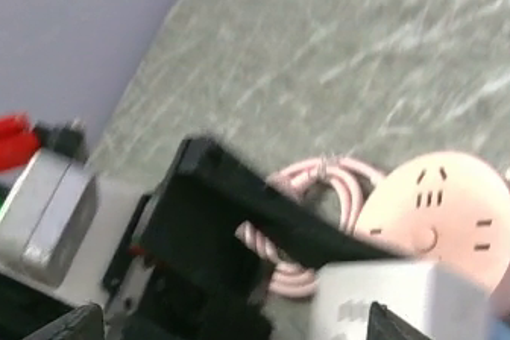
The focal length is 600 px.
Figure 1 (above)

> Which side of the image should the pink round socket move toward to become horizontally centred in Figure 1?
left
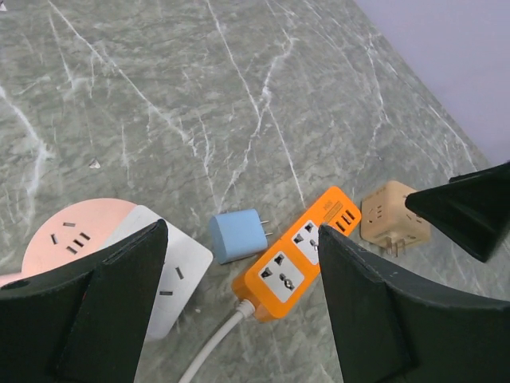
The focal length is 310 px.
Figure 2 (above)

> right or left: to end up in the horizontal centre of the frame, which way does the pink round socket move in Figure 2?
right
